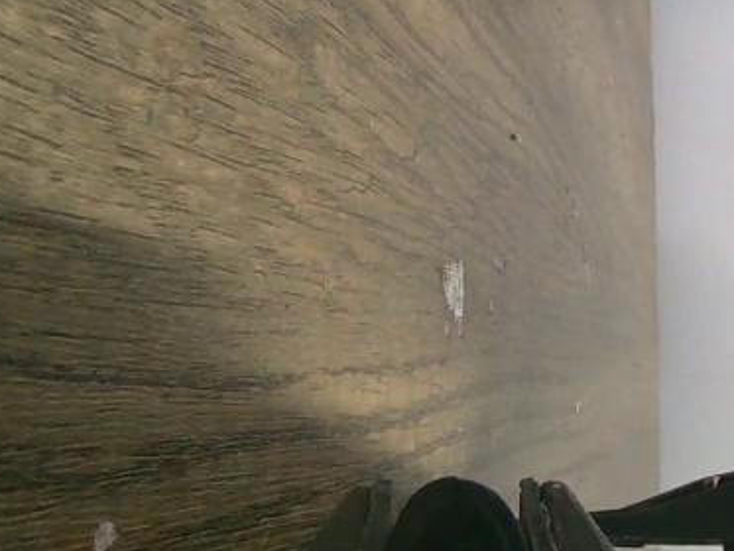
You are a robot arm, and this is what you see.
Tell me the distance between the camera and the point at <191, 193>. Answer in cm. Digits only.
10.2

How far does the camera sit from the point at <550, 524> (cm)? Digits only.
7.8

Range to the point at <575, 146> (cm)? Digits only.
36.3

